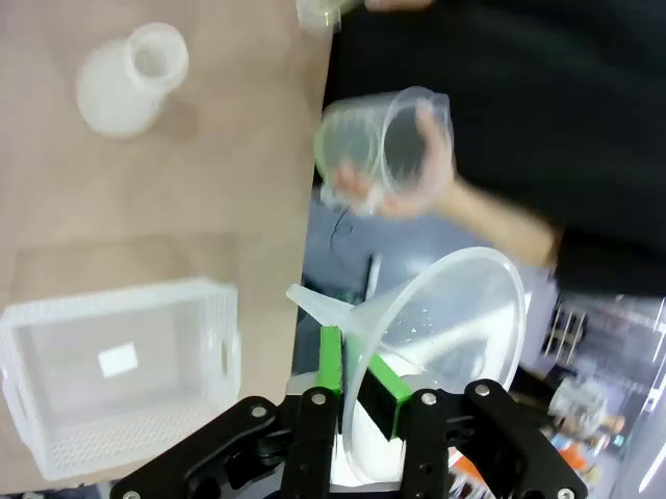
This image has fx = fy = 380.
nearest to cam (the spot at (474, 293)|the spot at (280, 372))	the spot at (474, 293)
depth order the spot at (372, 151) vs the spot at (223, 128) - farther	the spot at (223, 128)
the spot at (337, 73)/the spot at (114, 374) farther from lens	the spot at (337, 73)
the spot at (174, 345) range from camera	46.9 cm
